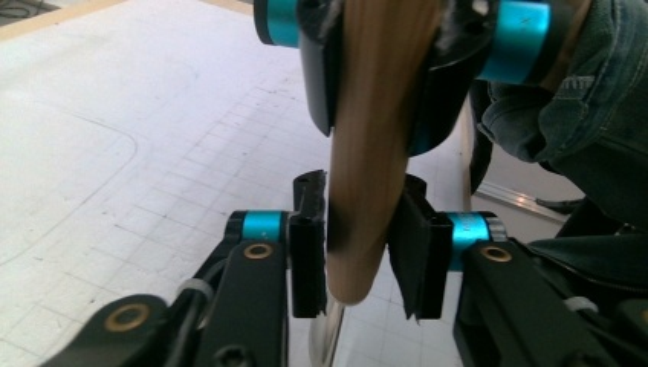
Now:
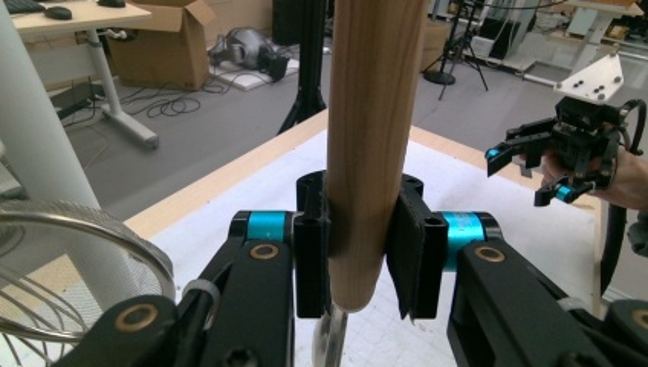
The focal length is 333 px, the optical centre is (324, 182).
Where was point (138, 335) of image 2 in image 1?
on the gripper
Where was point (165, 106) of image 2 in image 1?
out of view
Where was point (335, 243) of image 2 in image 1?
on the gripper
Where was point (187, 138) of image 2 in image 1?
out of view
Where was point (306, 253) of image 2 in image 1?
on the gripper
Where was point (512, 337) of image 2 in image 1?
on the gripper
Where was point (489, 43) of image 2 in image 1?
out of view
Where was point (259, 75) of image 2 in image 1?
out of view
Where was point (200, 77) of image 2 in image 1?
out of view
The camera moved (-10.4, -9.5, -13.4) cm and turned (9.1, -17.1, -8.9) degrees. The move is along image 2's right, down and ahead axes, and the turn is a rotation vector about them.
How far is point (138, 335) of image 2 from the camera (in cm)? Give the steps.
In image 1: it moves with the camera, so can't triangulate
Depth by eye ≈ 5.1 cm
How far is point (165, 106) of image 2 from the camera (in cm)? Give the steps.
In image 1: out of view, so can't triangulate
Depth by eye ≈ 208.6 cm
